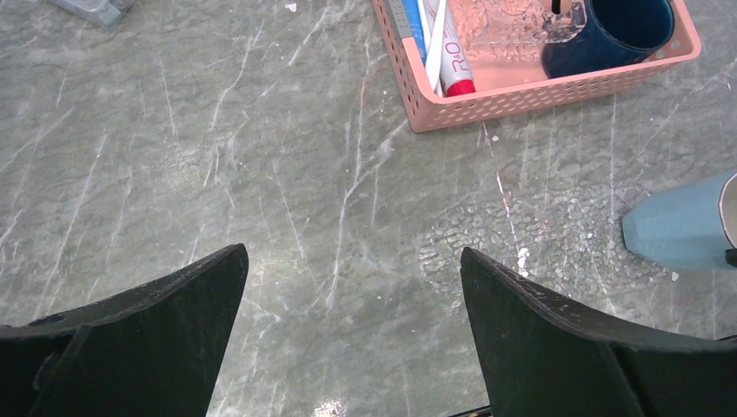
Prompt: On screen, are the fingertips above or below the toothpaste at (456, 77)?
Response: below

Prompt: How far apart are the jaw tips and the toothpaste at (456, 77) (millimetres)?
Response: 286

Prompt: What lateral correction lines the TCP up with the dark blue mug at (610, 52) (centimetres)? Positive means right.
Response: 23.2

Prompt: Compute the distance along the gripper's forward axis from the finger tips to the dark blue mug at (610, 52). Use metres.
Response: 0.258

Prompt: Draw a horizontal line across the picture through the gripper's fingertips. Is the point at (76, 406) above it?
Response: no

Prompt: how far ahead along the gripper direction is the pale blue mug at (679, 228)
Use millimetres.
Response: 114

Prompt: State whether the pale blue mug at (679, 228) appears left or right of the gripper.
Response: right

